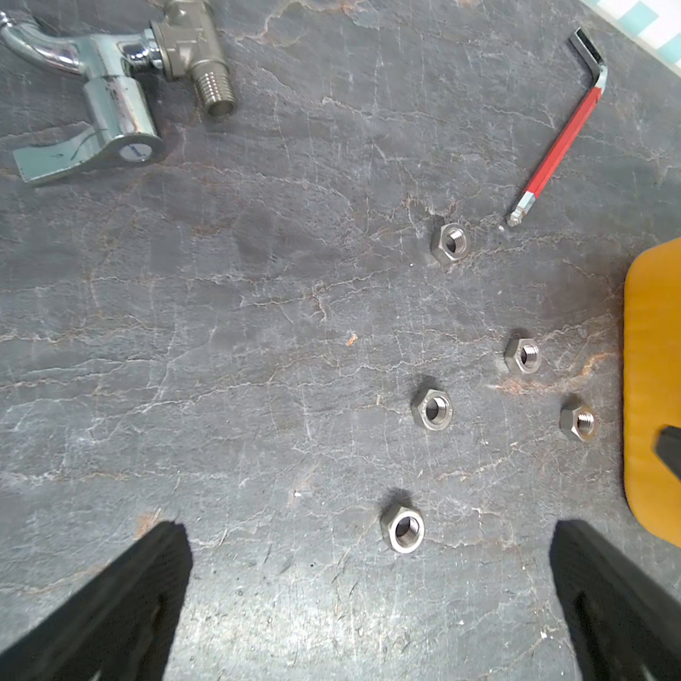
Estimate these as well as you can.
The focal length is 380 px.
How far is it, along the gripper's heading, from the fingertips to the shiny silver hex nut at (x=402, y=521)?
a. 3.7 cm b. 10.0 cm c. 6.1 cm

b

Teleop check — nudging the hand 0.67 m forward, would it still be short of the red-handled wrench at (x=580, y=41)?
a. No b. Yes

a

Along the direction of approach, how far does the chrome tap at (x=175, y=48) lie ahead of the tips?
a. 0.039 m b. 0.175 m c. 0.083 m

b

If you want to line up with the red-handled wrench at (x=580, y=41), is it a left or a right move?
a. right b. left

a

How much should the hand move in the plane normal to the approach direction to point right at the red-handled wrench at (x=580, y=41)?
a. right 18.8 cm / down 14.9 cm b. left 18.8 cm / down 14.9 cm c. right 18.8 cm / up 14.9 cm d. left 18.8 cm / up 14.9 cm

c

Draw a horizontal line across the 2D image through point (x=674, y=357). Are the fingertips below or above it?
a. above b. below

b

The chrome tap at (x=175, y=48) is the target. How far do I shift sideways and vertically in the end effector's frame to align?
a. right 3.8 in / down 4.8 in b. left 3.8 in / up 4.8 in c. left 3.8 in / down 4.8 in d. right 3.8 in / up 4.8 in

b

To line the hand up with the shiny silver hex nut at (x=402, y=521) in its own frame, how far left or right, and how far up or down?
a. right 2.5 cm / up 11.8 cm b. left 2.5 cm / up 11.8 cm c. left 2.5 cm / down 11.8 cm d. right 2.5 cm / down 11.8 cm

d

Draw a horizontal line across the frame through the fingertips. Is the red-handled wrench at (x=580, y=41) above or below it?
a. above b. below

a

